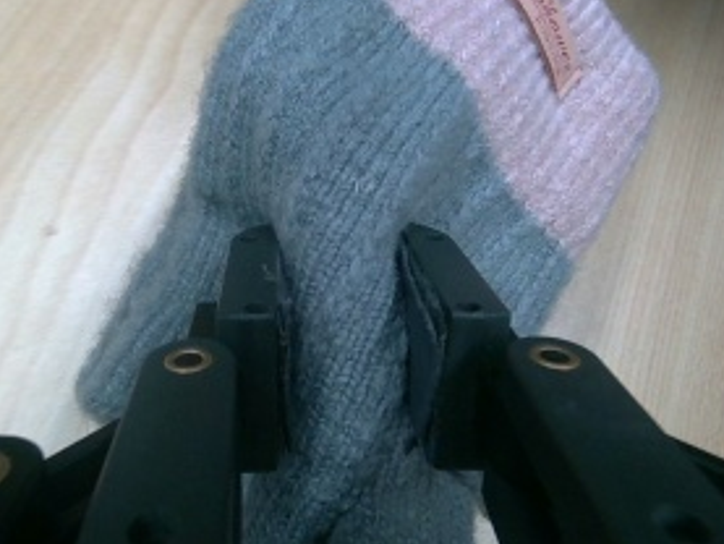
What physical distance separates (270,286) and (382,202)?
0.027m

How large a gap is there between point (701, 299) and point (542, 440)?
174mm

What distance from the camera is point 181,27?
0.224 m

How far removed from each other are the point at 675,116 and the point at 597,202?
0.432 feet

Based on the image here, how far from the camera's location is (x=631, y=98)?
0.143 m

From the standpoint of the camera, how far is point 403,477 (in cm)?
9.3

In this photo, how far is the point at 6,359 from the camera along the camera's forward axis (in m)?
0.163

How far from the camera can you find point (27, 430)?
15.7cm

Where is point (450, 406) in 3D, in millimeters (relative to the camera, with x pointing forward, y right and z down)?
(83, 12, 19)

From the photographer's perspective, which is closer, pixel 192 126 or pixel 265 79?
pixel 265 79

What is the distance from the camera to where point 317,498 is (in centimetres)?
8.9

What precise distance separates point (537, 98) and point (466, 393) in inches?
2.92

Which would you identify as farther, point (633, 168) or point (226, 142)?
point (633, 168)

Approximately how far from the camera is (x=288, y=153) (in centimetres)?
9.9

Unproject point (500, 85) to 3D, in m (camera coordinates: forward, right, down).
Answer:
(0.121, 0.028, -0.038)

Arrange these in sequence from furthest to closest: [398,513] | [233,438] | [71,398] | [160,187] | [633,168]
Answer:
[633,168]
[160,187]
[71,398]
[398,513]
[233,438]

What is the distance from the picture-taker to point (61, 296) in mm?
174

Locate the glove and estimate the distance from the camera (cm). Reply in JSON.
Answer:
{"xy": [372, 137], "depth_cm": 10.1}
